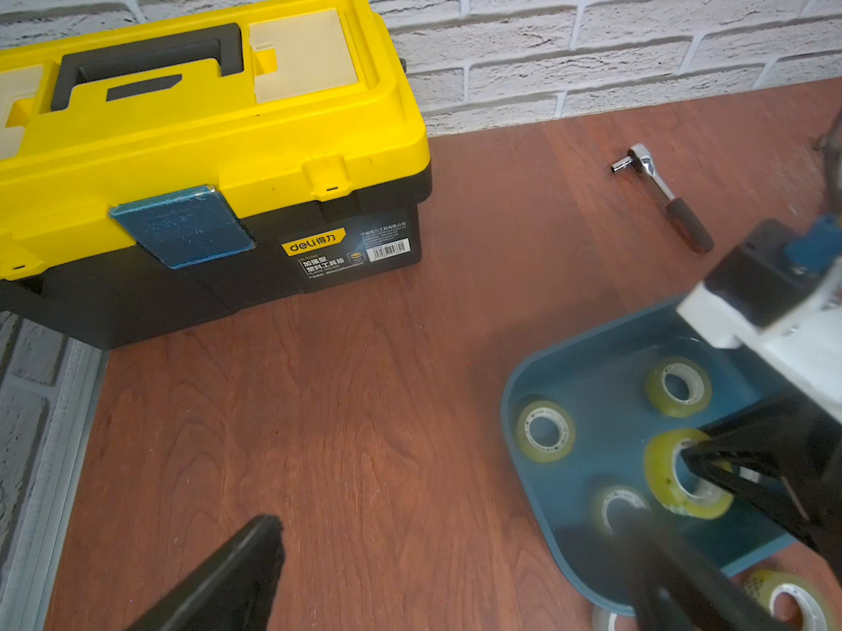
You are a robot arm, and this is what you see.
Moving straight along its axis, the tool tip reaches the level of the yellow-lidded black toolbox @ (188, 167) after 0.185 m.
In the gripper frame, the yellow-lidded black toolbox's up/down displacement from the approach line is 0.064 m up.
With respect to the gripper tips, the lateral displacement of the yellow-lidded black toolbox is 0.171 m to the left.
